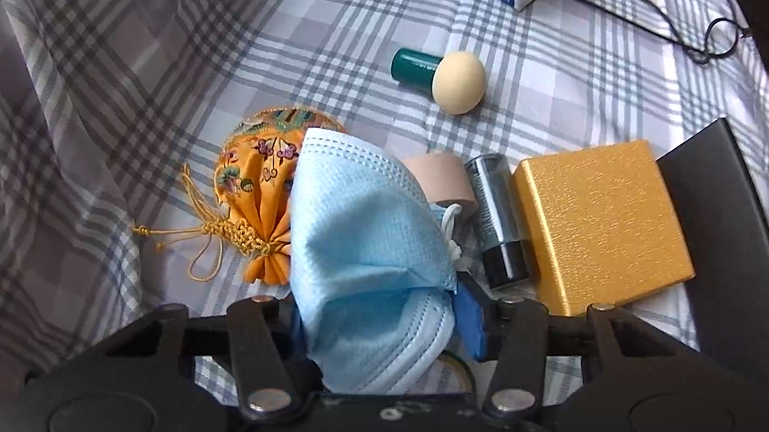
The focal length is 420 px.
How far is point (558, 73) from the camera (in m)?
0.28
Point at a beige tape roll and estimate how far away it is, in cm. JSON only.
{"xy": [441, 178], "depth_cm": 19.3}
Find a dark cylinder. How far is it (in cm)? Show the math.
Position in the image: (498, 220)
Edge pixels: (473, 226), (518, 216)
Span in the image = √((518 − 473)² + (226 − 216)²) = 46 px
True span ≈ 2.4 cm
Depth = focal length × true span ÷ span in the image = 420 × 2.4 ÷ 46 = 21.9 cm
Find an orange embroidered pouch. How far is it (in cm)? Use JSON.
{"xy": [261, 192], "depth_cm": 19.7}
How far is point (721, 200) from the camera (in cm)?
18.6
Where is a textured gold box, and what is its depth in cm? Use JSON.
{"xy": [599, 226], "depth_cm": 19.3}
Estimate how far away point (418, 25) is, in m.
0.29
